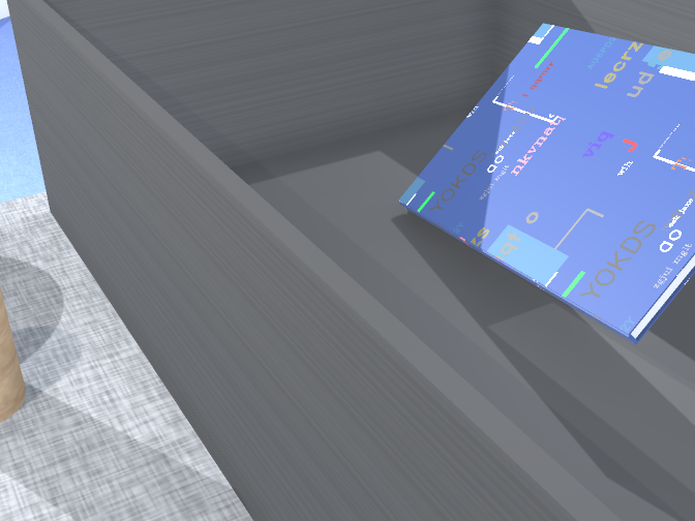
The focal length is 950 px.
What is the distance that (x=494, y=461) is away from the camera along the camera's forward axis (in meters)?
0.22

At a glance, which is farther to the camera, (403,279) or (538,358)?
(403,279)

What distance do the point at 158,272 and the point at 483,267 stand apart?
233mm

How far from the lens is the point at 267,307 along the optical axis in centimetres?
33.5

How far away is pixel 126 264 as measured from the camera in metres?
0.52

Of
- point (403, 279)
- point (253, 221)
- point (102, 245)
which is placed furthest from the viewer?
point (403, 279)

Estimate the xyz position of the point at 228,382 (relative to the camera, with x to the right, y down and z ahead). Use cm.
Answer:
(-5.1, 5.2, 40.6)

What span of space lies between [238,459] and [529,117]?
1.037ft

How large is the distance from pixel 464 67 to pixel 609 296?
37.7 cm

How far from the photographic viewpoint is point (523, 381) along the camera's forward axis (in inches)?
19.99

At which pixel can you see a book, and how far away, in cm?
(610, 167), 54.4 cm

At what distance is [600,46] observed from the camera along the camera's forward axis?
61.4cm

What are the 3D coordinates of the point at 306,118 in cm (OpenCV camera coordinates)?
(-3.3, -11.4, 76.1)

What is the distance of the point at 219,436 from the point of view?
1.452 feet

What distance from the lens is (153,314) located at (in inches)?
19.42

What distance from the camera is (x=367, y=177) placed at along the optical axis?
72.5 cm

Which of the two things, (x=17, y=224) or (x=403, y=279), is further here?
(x=17, y=224)

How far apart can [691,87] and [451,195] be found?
16.5 cm
